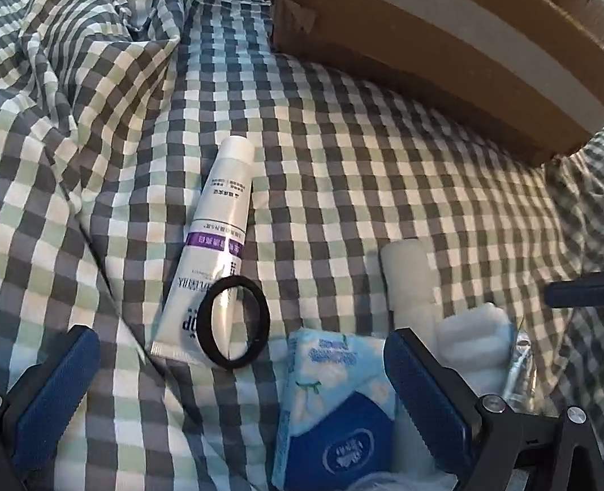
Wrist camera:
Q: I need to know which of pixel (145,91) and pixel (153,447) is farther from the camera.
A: pixel (145,91)
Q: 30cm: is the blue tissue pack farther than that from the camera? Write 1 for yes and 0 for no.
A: 0
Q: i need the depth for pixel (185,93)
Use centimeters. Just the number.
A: 19.0
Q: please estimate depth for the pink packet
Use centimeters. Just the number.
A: No pink packet visible.
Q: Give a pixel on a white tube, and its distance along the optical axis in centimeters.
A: (218,236), 14.8cm
